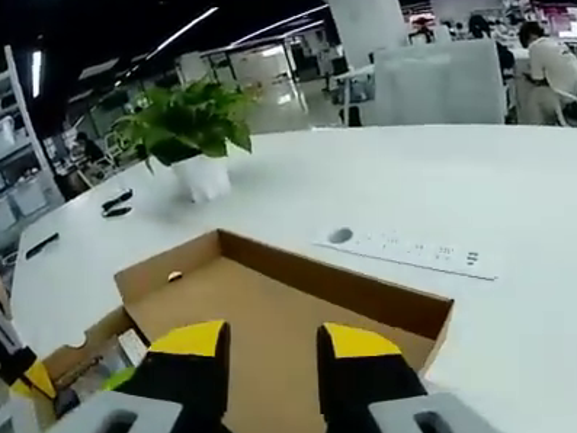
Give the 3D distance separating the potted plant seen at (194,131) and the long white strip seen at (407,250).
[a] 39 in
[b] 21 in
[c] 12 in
[b]
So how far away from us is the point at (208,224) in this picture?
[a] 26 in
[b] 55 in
[a]
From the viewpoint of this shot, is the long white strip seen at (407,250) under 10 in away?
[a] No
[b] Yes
[a]
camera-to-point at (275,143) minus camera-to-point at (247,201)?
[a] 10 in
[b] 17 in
[b]
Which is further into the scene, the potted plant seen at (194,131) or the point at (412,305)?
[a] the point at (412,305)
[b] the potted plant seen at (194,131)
[b]
